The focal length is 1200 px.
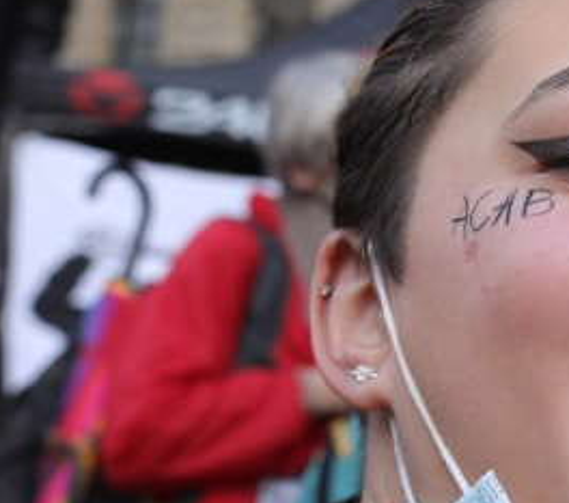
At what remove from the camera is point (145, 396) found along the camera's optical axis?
8.42ft

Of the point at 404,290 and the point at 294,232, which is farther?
the point at 294,232

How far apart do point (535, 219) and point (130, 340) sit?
1.79 metres

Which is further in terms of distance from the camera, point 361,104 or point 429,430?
point 361,104

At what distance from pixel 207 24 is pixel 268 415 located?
1901 cm

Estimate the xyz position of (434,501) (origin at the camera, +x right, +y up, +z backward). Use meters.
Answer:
(0.15, -0.25, -1.17)

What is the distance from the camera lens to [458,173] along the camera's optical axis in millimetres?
1222

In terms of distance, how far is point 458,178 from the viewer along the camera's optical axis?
122 cm

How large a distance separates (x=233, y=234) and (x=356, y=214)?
134 cm

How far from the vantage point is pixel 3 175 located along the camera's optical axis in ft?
22.6

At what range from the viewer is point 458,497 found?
45.4 inches

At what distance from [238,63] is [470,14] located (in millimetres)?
5513

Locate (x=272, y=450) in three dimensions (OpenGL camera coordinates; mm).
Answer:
(-25, -411, -2495)

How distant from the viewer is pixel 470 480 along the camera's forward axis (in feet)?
3.73

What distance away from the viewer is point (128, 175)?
18.7 feet

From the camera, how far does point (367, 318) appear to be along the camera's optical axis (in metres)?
1.32

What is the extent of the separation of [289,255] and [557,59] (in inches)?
60.3

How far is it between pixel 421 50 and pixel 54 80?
5385mm

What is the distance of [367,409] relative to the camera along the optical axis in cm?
126

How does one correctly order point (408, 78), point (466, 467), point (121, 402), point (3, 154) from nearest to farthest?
point (466, 467), point (408, 78), point (121, 402), point (3, 154)

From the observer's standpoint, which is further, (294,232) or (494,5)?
(294,232)

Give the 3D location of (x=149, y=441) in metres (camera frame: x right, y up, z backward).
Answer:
(-0.28, -0.40, -2.53)

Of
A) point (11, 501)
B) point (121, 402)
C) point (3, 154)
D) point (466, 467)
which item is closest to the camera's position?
point (466, 467)
